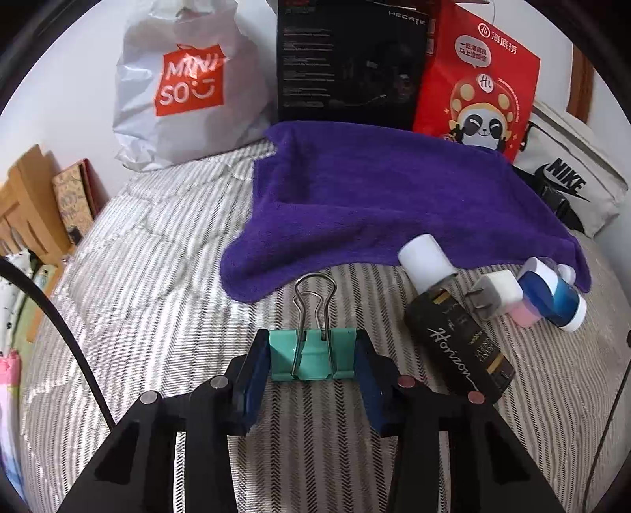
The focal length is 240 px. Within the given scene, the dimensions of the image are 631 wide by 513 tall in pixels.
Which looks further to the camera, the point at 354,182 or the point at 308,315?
the point at 354,182

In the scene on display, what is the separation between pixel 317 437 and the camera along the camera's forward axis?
0.094 m

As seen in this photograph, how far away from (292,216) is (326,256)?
0.114ft

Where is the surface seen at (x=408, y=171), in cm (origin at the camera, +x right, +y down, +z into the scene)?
(11.4, -12.0, 25.0)

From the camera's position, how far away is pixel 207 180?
239 millimetres

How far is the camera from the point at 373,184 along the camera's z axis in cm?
22.3

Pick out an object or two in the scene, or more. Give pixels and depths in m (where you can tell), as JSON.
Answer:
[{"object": "black Horizon bottle", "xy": [453, 336], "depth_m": 0.113}, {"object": "red panda bag", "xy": [477, 78]}, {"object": "Miniso bag", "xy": [185, 83], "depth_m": 0.176}, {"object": "white plug adapter", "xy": [495, 294], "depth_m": 0.120}, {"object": "blue-and-white bottle", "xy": [553, 294]}, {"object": "teal binder clip", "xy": [311, 355], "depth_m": 0.110}]

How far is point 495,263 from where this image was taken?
16.2 cm

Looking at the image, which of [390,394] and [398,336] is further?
[398,336]

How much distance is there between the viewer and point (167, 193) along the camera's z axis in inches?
8.83

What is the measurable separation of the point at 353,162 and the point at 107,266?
27.6 cm

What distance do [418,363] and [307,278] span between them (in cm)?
8.4

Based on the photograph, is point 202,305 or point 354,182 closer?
point 202,305

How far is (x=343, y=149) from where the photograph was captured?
0.892ft

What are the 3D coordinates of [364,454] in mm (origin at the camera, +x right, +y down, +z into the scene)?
(24, 83, 87)

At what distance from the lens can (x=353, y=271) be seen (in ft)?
0.516

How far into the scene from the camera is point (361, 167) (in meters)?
0.248

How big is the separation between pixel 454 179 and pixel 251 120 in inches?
10.91
